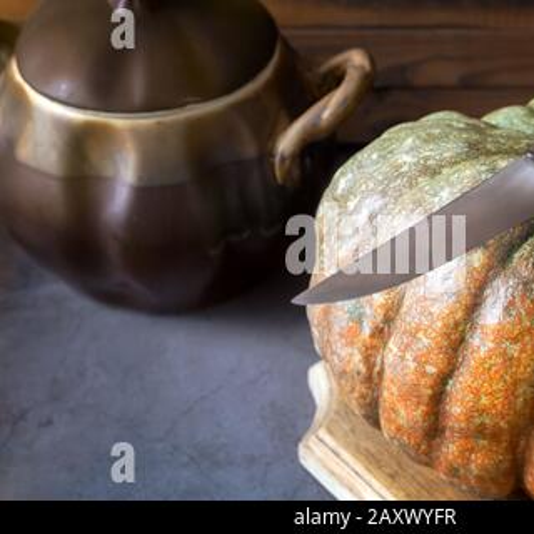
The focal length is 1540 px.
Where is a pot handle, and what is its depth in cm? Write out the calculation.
Pixel: (326, 109)
Endpoints: (276, 174), (367, 54)
Size in pixels = √((367 − 276)² + (174 − 54)²) = 151 px
True size ≈ 10.2 cm
Depth = focal length × true size ÷ size in pixels = 1540 × 10.2 ÷ 151 = 104.0 cm
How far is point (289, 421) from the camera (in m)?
1.065
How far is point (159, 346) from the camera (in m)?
1.107
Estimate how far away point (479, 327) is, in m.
0.837
